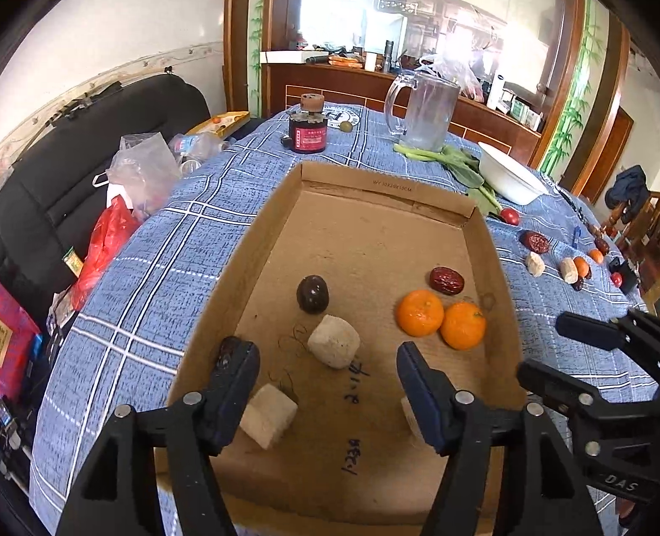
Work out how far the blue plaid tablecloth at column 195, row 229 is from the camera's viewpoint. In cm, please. 23.0
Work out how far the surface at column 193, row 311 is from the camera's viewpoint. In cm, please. 17.7
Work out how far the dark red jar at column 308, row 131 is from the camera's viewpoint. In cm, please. 33.2
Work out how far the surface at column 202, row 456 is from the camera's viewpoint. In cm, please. 4.6
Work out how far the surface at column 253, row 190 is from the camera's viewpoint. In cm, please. 27.7
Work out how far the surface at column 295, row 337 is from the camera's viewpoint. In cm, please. 17.1
